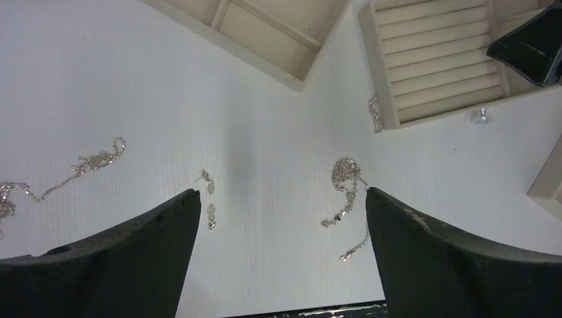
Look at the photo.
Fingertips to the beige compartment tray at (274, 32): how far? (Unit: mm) 209
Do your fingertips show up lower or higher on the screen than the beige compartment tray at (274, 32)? lower
